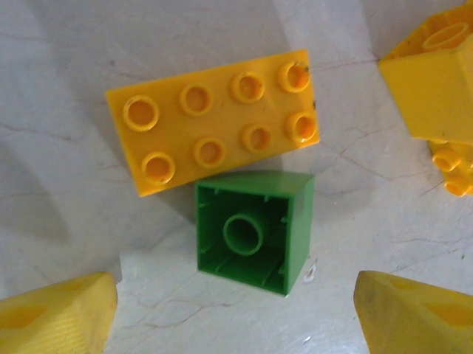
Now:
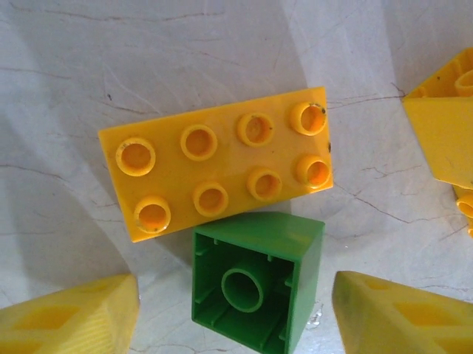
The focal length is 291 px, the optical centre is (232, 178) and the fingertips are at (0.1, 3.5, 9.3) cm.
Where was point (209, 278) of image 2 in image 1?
[212, 229]
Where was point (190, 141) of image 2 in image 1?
[189, 99]
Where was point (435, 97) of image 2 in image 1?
[408, 56]
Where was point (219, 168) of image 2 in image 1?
[216, 123]
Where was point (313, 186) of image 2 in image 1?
[302, 140]
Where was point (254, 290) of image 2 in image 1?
[254, 233]
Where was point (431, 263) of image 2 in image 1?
[413, 218]
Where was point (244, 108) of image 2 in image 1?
[236, 68]
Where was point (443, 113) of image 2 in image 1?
[414, 70]
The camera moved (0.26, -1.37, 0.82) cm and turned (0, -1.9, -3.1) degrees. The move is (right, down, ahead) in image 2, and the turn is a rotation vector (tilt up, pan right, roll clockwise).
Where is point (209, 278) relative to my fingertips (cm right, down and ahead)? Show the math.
In image 1: (212, 229)
Lens distortion: small
With the camera's turn undone = (212, 229) rotated by (0, 1.9, 3.1) degrees = (219, 228)
Disparity in y = 228 − 278 = -50 px
Pixels from centre = 228 − 178 = 50 px
Depth = (focal length × move down − pixels from centre × move ahead) / disparity = (291 × (-1.37) − 50 × 0.82) / (-50) = (-398.67 − 41) / (-50) = -439.67 / (-50) = 8.8 cm
Right of the camera = (x − centre x) × depth / focal length = (209 − 232) × 8.8 / 291 = -0.7 cm
Down from the camera = (y − centre y) × depth / focal length = (278 − 178) × 8.8 / 291 = 3.0 cm
Offset = (right, down, depth) − fingertips = (-0.7, 3.0, 8.8) − (0.1, 3.5, 9.3) = (-0.8, -0.5, -0.5) cm
Between the fingers? yes
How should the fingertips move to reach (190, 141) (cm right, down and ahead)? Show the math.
In image 1: (189, 99)
Lens distortion: small
With the camera's turn undone = (189, 99) rotated by (0, 1.9, 3.1) degrees = (203, 97)
Disparity in y = 97 − 141 = -44 px
Pixels from centre = 97 − 178 = -81 px
Depth = (focal length × move down − pixels from centre × move ahead) / disparity = (291 × (-1.37) − (-81) × 0.82) / (-44) = (-398.67 − (-66.42)) / (-44) = -332.25 / (-44) = 7.6 cm
Right of the camera = (x − centre x) × depth / focal length = (190 − 232) × 7.6 / 291 = -1.1 cm
Down from the camera = (y − centre y) × depth / focal length = (141 − 178) × 7.6 / 291 = -1.0 cm
Offset = (right, down, depth) − fingertips = (-1.1, -1.0, 7.6) − (0.1, 3.5, 9.3) = (-1.2, -4.5, -1.7) cm
Between the fingers? no
